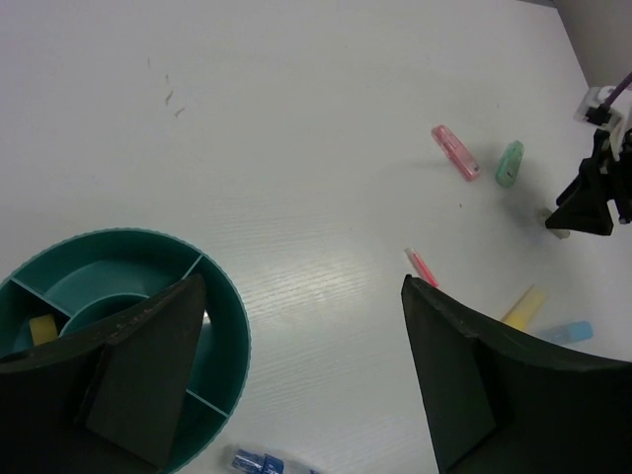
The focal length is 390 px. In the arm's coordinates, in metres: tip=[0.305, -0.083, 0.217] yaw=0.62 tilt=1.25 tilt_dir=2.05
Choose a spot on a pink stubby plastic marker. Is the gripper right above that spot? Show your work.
Pink stubby plastic marker: at (455, 150)
Spot straight below the gripper: (231, 329)
Offset right in the picture ≈ 0.286 m
Offset up in the picture ≈ 0.246 m
Picture right, in the arm's axes = (cos(yaw), sin(yaw)) = (cos(0.62), sin(0.62)) = (0.814, 0.581)
Picture up, in the arm's axes = (-sin(yaw), cos(yaw)) = (-0.581, 0.814)
Move = offset right × picture right + offset up × picture up = 0.286 × (0.814, 0.581) + 0.246 × (-0.581, 0.814) = (0.090, 0.366) m
Goal = tip + move = (0.305, -0.083) + (0.090, 0.366) = (0.395, 0.283) m
Length of the move = √(0.090² + 0.366²) = 0.377 m
Lined up (within 0.02 m)? 0.377 ≥ 0.02, so no
